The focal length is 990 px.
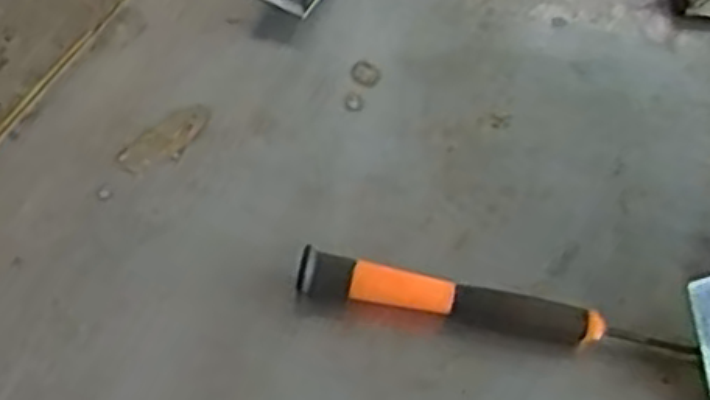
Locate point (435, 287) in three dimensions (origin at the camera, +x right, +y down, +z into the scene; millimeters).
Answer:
(25, 27, 309)

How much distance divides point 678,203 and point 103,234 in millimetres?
200

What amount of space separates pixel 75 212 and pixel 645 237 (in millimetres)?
195

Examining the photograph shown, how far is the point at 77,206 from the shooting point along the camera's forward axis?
0.327 meters

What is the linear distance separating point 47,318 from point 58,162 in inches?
2.43

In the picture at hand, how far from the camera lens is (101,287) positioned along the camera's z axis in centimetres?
30.9

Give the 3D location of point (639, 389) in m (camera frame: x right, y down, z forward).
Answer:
(0.088, 0.059, 0.309)

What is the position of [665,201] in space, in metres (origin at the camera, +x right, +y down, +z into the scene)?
(0.110, 0.001, 0.354)

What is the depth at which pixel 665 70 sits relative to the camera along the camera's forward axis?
0.398 m

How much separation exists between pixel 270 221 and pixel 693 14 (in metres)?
0.206

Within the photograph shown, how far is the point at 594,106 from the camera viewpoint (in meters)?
0.383

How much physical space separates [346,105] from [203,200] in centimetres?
6.8

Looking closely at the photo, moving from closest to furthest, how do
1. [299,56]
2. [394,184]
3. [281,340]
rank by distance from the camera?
[281,340], [394,184], [299,56]

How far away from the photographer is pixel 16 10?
143.7 cm

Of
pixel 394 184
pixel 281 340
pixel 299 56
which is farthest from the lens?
pixel 299 56

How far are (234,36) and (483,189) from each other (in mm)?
116

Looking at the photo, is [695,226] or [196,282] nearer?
[196,282]

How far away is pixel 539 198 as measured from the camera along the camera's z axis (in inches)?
13.73

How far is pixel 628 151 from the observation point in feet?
1.205

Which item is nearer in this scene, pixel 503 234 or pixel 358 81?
pixel 503 234

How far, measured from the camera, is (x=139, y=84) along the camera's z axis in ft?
1.197

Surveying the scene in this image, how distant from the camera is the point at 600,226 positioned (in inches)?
13.54
